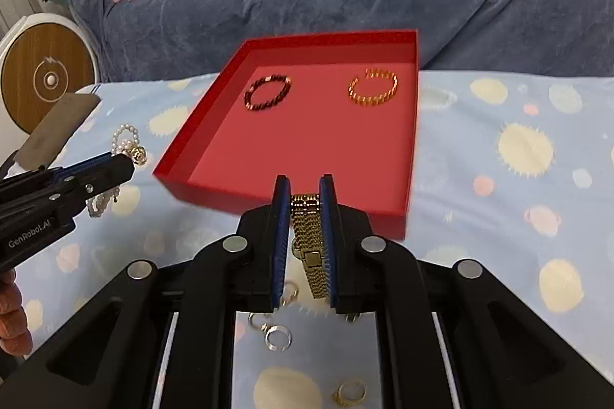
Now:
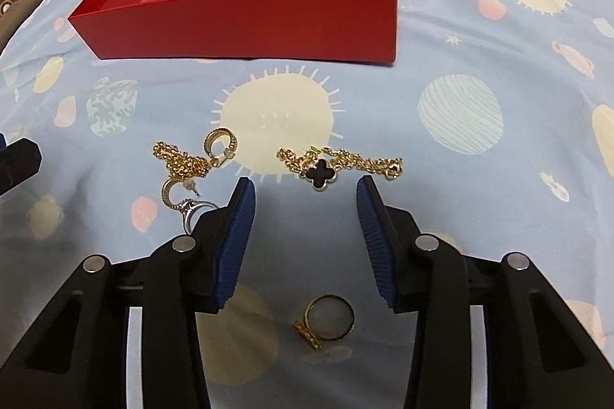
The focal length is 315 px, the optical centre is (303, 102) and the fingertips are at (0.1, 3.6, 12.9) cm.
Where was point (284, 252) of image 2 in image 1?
[326, 356]
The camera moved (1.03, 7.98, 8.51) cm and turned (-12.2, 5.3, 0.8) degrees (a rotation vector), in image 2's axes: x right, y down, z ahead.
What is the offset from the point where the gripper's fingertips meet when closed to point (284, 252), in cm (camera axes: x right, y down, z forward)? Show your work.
Match in image 1: (326, 356)
Lens distortion: too large to triangulate
Depth ~ 12.1 cm
Right of the camera ~ -0.8 cm
Down from the camera ~ 6.3 cm
From the fingertips = (right, down, depth) - fingertips = (-0.8, 6.3, 12.1) - (0.1, 3.6, 12.9) = (-0.9, 2.7, -0.8) cm
Would closing now pinch that exact spot? no
